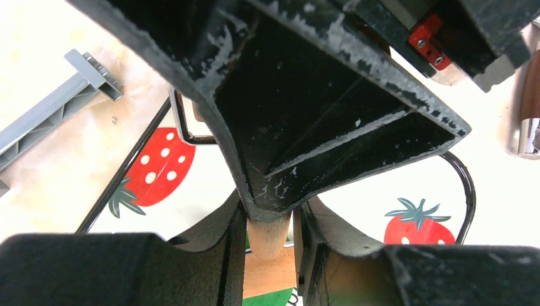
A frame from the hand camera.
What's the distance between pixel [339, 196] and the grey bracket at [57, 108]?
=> 22 cm
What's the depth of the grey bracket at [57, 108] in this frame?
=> 19 cm
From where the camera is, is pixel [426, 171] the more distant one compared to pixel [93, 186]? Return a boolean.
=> True
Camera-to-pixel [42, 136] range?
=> 20 cm
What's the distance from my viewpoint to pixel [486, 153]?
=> 26 cm
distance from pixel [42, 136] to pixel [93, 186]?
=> 5 cm
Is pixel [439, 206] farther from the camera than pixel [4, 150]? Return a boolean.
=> True
